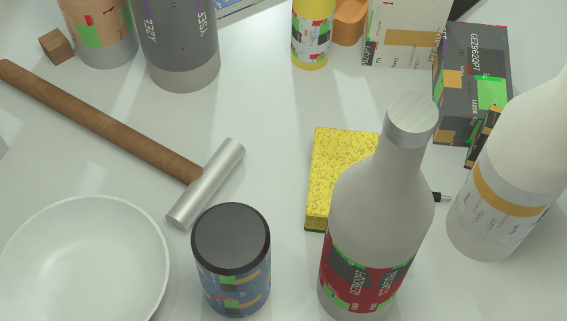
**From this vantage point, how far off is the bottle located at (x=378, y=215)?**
around 432 millimeters

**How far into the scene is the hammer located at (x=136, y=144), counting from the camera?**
around 681 millimeters

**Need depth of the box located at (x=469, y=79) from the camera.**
around 690 millimeters

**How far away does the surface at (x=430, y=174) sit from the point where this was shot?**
around 696 millimeters

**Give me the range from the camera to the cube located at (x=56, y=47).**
around 745 millimeters

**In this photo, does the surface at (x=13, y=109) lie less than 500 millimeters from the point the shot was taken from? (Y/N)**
N

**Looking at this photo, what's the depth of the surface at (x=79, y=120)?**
around 702 millimeters

